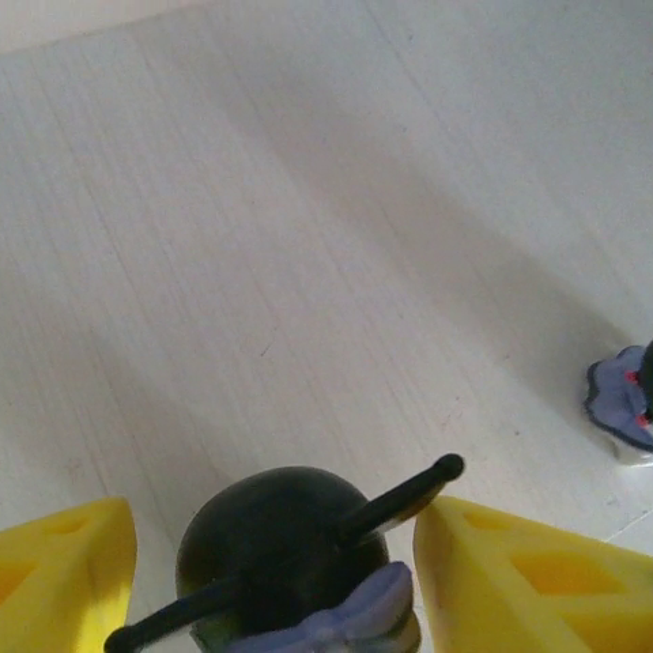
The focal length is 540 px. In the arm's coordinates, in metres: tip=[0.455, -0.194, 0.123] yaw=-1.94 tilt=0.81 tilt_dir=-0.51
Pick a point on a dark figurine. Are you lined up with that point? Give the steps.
Dark figurine: at (265, 524)
Where the gripper would land if lowered vertically: (275, 524)
Gap right in the picture ≈ -0.003 m
Gap up in the picture ≈ 0.000 m
Picture right, in the arm's axes = (cos(yaw), sin(yaw)) = (cos(-1.94), sin(-1.94)) = (-0.361, -0.933)
Picture up, in the arm's axes = (-sin(yaw), cos(yaw)) = (0.933, -0.361)
Move = gap right × picture right + gap up × picture up = -0.003 × (-0.361, -0.933) + 0.000 × (0.933, -0.361) = (0.001, 0.003) m
Target = tip + move = (0.455, -0.194) + (0.001, 0.003) = (0.456, -0.191) m
Distance to move = √(0.001² + 0.003²) = 0.003 m
Lined up (within 0.02 m)? 0.003 < 0.02, so yes
